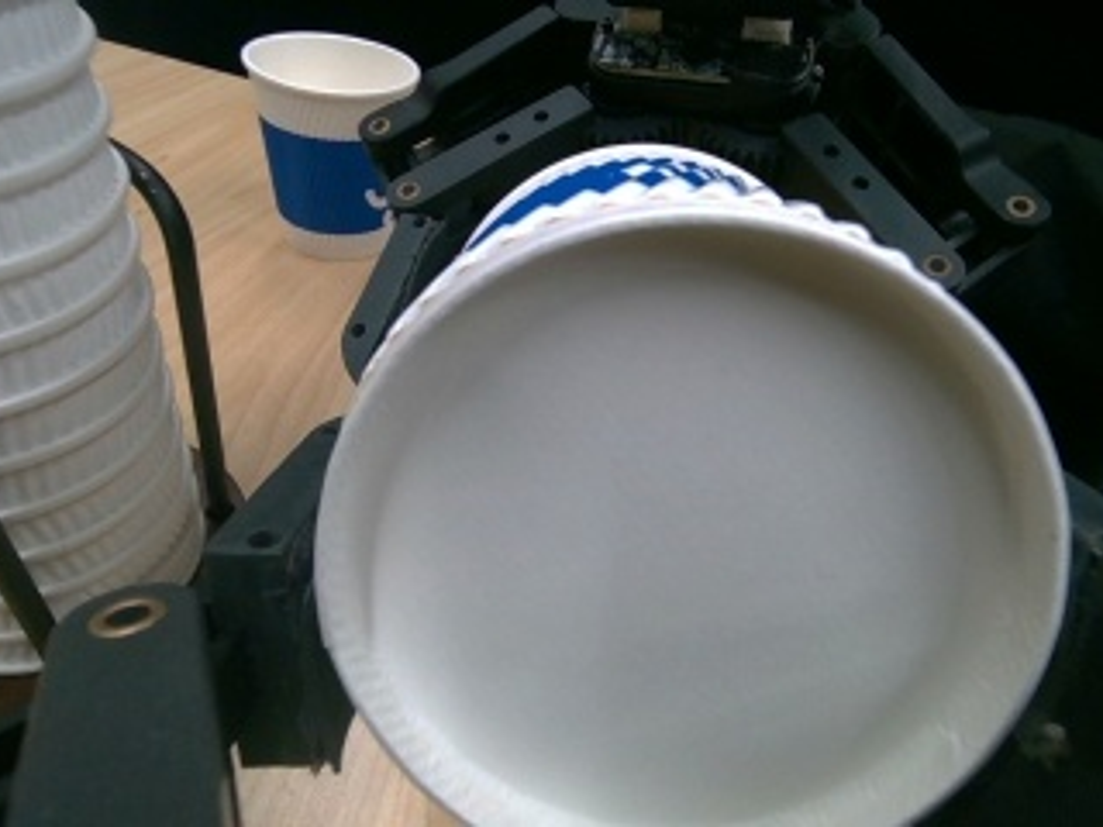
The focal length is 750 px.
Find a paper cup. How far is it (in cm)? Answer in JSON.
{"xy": [694, 539], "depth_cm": 7.1}
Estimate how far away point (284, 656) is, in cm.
7.2
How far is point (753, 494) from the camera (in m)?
0.070
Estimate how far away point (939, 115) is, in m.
0.152
